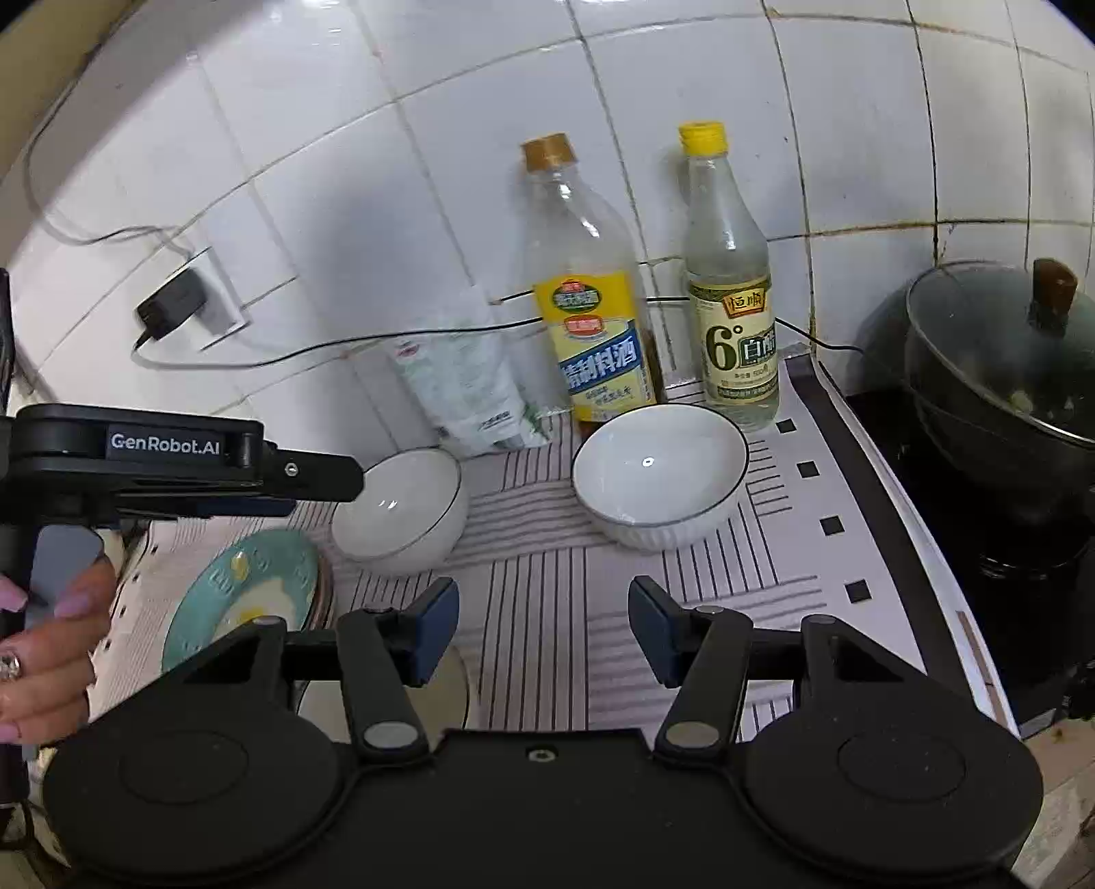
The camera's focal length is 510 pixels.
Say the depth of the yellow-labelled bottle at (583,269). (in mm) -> Close to 341 millimeters.
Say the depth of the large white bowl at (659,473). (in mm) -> Close to 378 millimeters.
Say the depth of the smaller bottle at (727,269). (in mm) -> Close to 323 millimeters.
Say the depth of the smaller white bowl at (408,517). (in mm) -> Close to 436 millimeters.
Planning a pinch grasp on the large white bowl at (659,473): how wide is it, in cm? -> Approximately 11.9 centimeters.
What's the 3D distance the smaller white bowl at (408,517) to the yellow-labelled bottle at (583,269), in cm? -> roughly 25.3 centimeters
